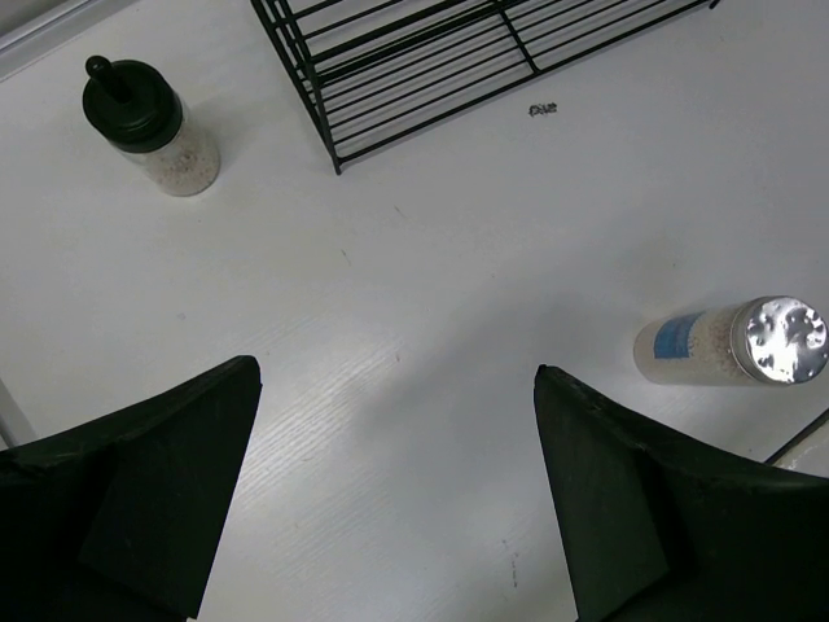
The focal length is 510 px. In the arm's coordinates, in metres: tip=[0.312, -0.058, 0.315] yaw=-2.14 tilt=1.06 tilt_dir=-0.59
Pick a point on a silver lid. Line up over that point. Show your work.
Silver lid: pixel (779, 337)
Where the gripper would land: (394, 394)
Offset right in the image: about 0.242 m
Offset up in the image: about 0.035 m
Image right, in the arm's axes = (cos(yaw), sin(yaw)) = (cos(-2.14), sin(-2.14)) = (-0.539, -0.842)
Image up, in the arm's axes = (-sin(yaw), cos(yaw)) = (0.842, -0.539)
Move = offset right * image right + offset up * image up = 0.242 * (-0.539, -0.842) + 0.035 * (0.842, -0.539) = (-0.101, -0.223) m
New position = tip + move = (0.312, -0.058) + (-0.101, -0.223) = (0.211, -0.281) m
Length of the move = sqrt((-0.101)^2 + (-0.223)^2) = 0.245 m
Already lined up (within 0.02 m)? 0.245 >= 0.02, so no
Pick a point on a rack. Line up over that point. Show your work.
Rack: pixel (381, 70)
Where the gripper would land: (394, 394)
Offset right in the image: about -0.018 m
Offset up in the image: about 0.307 m
Image right, in the arm's axes = (cos(yaw), sin(yaw)) = (cos(-2.14), sin(-2.14)) = (-0.539, -0.842)
Image up, in the arm's axes = (-sin(yaw), cos(yaw)) = (0.842, -0.539)
Move = offset right * image right + offset up * image up = -0.018 * (-0.539, -0.842) + 0.307 * (0.842, -0.539) = (0.268, -0.150) m
New position = tip + move = (0.312, -0.058) + (0.268, -0.150) = (0.580, -0.208) m
Length of the move = sqrt(0.268^2 + (-0.150)^2) = 0.307 m
Already lined up (within 0.02 m)? 0.307 >= 0.02, so no
